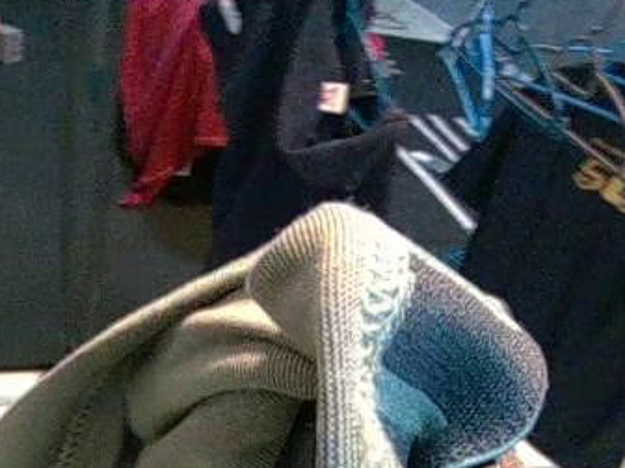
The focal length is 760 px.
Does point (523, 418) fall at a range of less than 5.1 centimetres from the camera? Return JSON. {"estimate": false}
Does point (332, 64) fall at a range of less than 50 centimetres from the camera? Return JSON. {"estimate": false}
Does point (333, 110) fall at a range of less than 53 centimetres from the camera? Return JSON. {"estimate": false}
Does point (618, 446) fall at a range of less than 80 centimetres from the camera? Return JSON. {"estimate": false}
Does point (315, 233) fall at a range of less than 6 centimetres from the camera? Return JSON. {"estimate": false}
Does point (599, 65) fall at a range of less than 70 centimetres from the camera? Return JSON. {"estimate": false}
